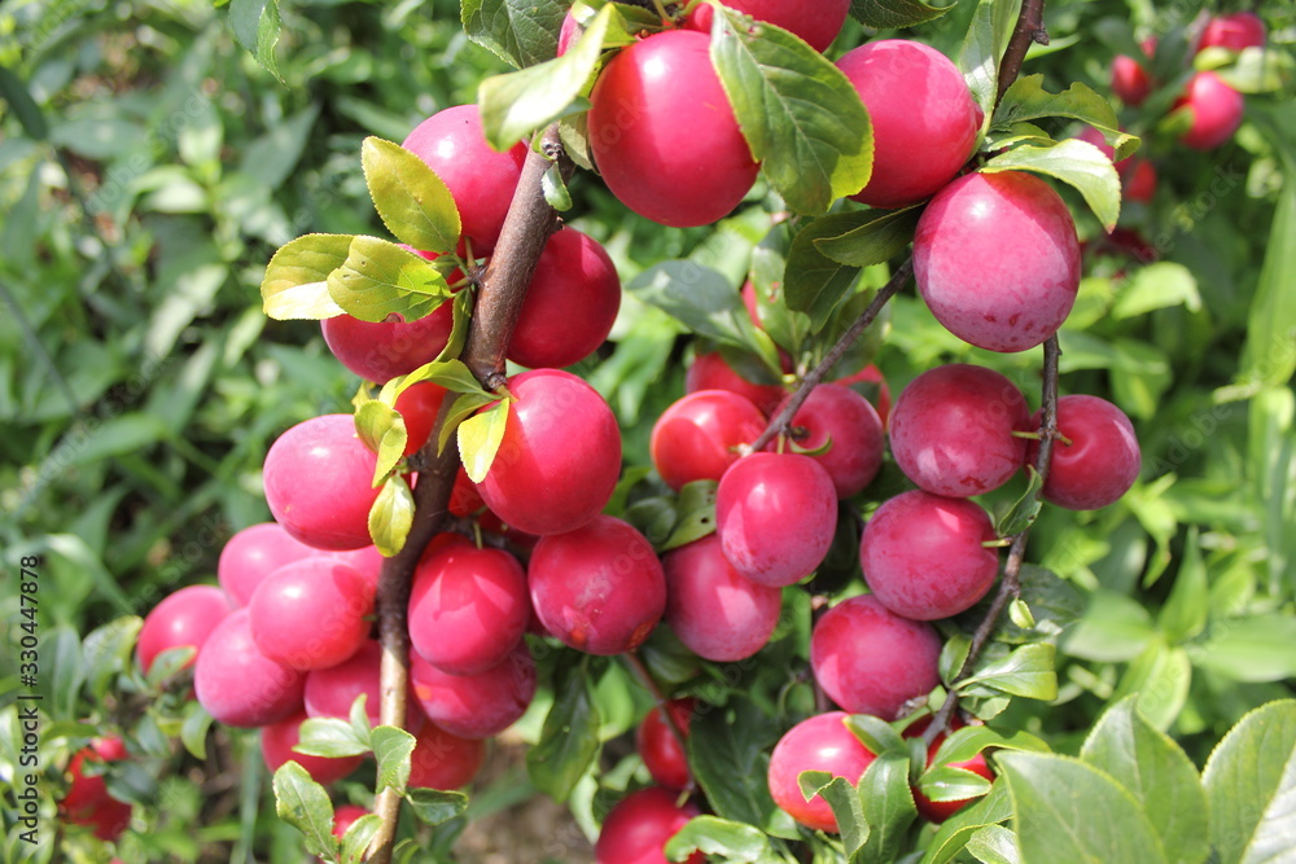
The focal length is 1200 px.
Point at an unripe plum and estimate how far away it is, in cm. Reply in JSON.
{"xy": [669, 131], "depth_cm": 21.5}
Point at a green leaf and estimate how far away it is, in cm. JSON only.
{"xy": [795, 112], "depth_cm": 21.5}
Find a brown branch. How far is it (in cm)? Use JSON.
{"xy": [1012, 549], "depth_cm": 27.7}
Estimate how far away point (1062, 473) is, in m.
0.272
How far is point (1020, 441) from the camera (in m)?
0.274
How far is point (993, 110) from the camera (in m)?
0.249
